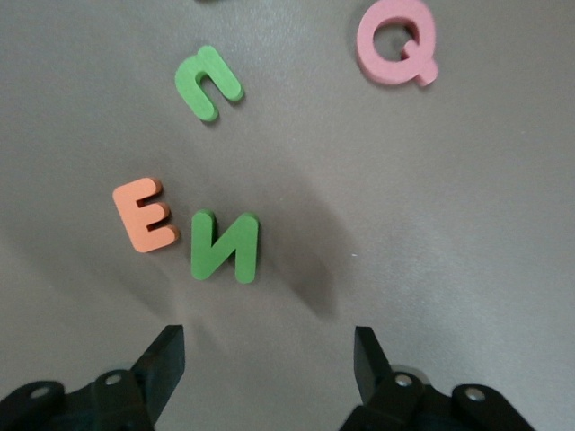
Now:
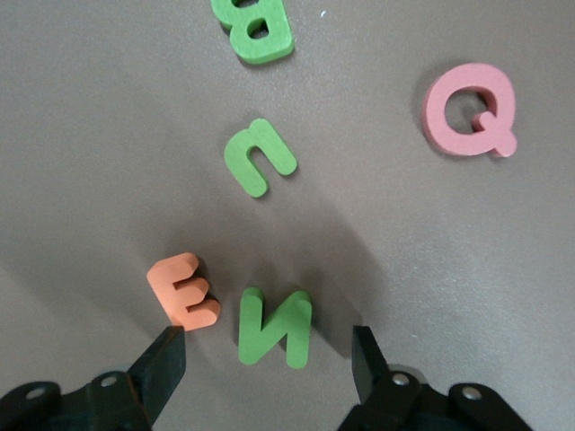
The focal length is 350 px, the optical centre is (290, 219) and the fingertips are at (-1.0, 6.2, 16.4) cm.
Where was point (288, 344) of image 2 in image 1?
[237, 260]
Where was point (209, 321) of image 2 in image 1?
[168, 240]
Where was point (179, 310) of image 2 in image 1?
[140, 228]
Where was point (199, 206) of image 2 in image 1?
[155, 132]
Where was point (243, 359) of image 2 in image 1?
[195, 275]
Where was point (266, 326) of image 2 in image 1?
[216, 242]
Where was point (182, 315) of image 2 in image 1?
[143, 234]
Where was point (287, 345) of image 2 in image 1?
[236, 261]
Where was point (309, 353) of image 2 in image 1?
[257, 271]
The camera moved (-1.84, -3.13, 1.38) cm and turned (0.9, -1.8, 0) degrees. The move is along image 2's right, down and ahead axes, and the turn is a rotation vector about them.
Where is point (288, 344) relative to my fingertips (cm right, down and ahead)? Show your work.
Same point in image 1: (237, 260)
Lens distortion: small
Without the rotation = (237, 260) rotated by (-0.9, 1.8, 0) degrees = (248, 265)
Shift in y = 265 − 344 = -79 px
Pixels from centre = 265 − 219 = 46 px
Depth = (focal length × move down − pixels from centre × move ahead) / shift = (350 × (-3.13) − 46 × 1.38) / (-79) = (-1095.5 − 63.48) / (-79) = -1158.98 / (-79) = 14.7 cm
Right of the camera = (x − centre x) × depth / focal length = (288 − 290) × 14.7 / 350 = -0.1 cm
Down from the camera = (y − centre y) × depth / focal length = (344 − 219) × 14.7 / 350 = 5.2 cm
Offset = (right, down, depth) − fingertips = (-0.1, 5.2, 14.7) − (-1.0, 6.2, 16.4) = (0.9, -1.0, -1.7) cm
Is that point where the fingertips would close? maybe
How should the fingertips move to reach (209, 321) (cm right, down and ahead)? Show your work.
Same point in image 1: (168, 240)
Lens distortion: small
Without the rotation = (168, 240) rotated by (-0.9, 1.8, 0) degrees = (180, 245)
Shift in y = 245 − 321 = -76 px
Pixels from centre = 245 − 219 = 26 px
Depth = (focal length × move down − pixels from centre × move ahead) / shift = (350 × (-3.13) − 26 × 1.38) / (-76) = (-1095.5 − 35.88) / (-76) = -1131.38 / (-76) = 14.9 cm
Right of the camera = (x − centre x) × depth / focal length = (209 − 290) × 14.9 / 350 = -3.4 cm
Down from the camera = (y − centre y) × depth / focal length = (321 − 219) × 14.9 / 350 = 4.3 cm
Offset = (right, down, depth) − fingertips = (-3.4, 4.3, 14.9) − (-1.0, 6.2, 16.4) = (-2.4, -1.9, -1.5) cm
Is that point where the fingertips would close? no
